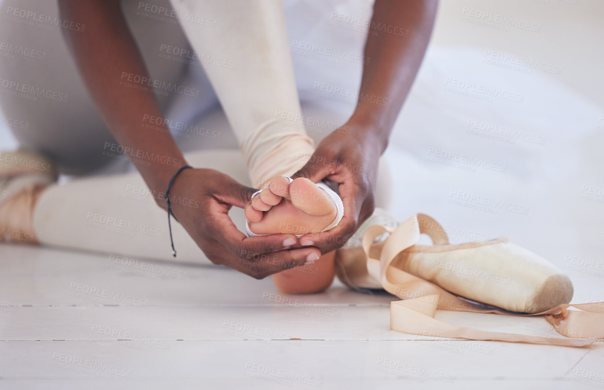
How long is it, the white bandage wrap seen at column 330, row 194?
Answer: approx. 8.3 cm
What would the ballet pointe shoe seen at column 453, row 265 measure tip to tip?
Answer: approx. 22.5 cm
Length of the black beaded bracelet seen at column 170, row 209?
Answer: approx. 8.9 cm
